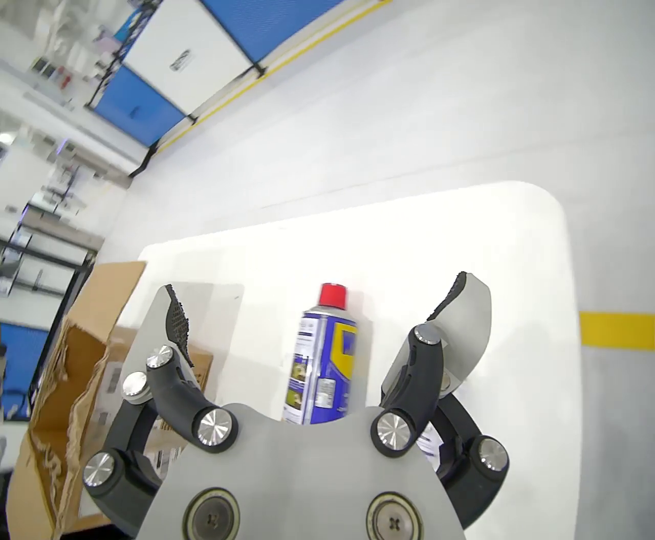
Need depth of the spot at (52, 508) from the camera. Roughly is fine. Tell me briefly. Maybe 1 foot.
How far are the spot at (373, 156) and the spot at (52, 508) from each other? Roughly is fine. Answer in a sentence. My estimate is 5 feet.
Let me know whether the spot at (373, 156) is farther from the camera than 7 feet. no
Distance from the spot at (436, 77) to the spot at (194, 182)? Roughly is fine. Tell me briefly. Around 8 feet, point to point.
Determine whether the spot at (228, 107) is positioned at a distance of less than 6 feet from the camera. no
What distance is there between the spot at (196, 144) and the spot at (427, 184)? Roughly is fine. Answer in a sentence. I'd say 9 feet.
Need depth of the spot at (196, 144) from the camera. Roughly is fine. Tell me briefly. 10 feet, roughly.
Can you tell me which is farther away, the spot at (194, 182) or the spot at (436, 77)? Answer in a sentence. The spot at (194, 182), it's more distant.
